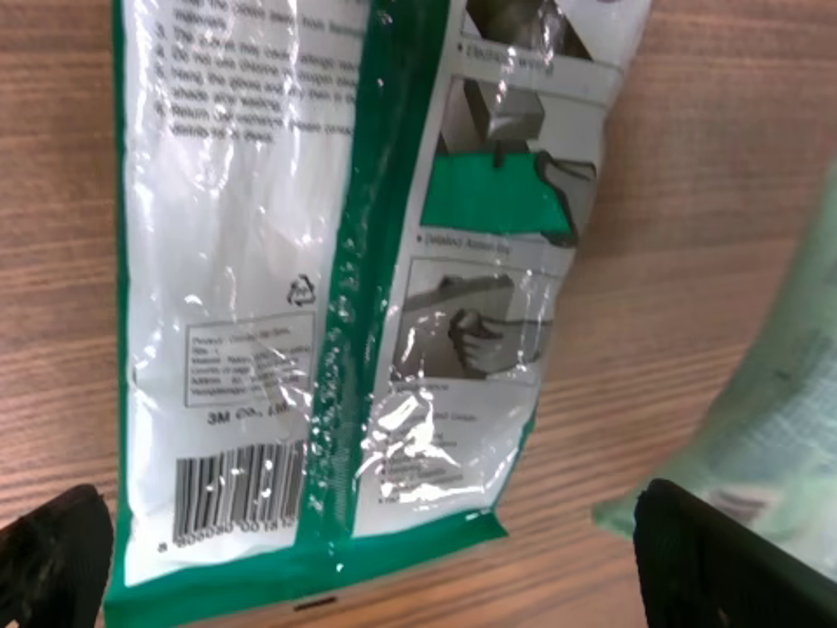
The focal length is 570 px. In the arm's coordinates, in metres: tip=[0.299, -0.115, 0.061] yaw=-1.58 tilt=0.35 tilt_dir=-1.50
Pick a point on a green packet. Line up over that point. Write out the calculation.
Green packet: pixel (804, 459)
Going straight down, the gripper lands at: (292, 355)
Gap right in the image: about 0.094 m
Gap up in the image: about -0.006 m
Image right, in the arm's axes = (cos(yaw), sin(yaw)) = (cos(-1.58), sin(-1.58)) = (-0.009, -1.000)
Image up, in the arm's axes = (-sin(yaw), cos(yaw)) = (1.000, -0.009)
Move = gap right * image right + gap up * image up = 0.094 * (-0.009, -1.000) + (-0.006) * (1.000, -0.009) = (-0.007, -0.094) m
Target = tip + move = (0.299, -0.115) + (-0.007, -0.094) = (0.292, -0.209) m
Distance to move = sqrt((-0.007)^2 + (-0.094)^2) = 0.094 m
Already lined up (within 0.02 m)? 0.094 >= 0.02, so no
